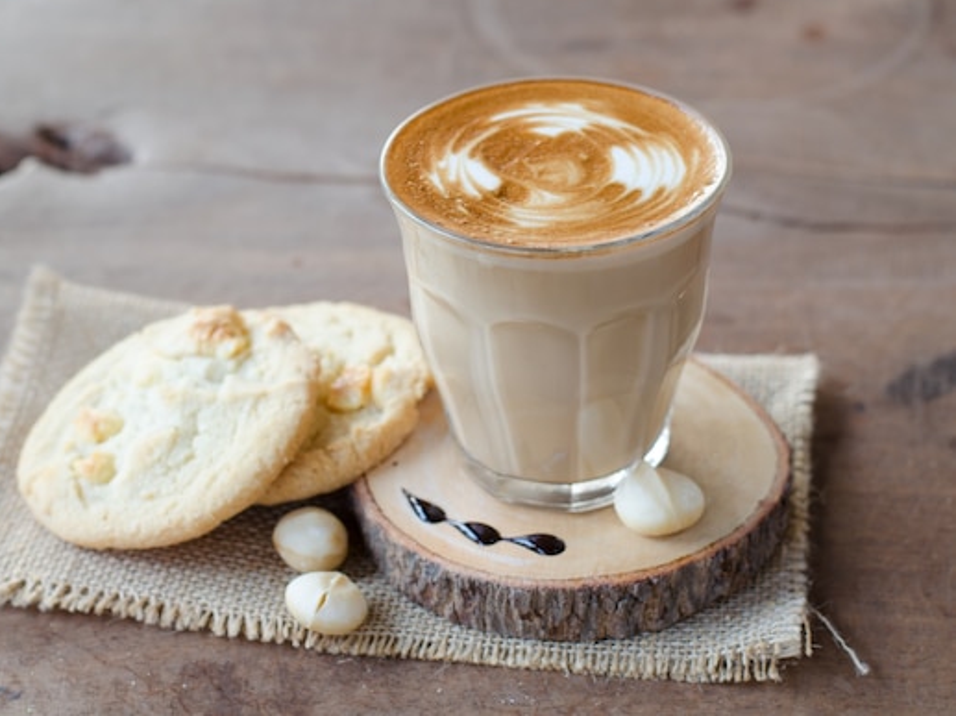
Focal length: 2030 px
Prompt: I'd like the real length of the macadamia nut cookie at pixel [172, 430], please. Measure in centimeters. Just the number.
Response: 8.1

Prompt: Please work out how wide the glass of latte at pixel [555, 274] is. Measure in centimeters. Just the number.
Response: 7.0

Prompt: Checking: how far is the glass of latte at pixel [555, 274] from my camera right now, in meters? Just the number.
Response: 0.455

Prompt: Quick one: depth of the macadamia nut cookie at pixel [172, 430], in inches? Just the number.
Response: 20.0

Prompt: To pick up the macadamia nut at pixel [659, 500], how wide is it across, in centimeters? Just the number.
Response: 2.2

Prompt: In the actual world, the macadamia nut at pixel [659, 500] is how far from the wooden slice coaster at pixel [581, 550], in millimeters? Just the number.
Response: 22

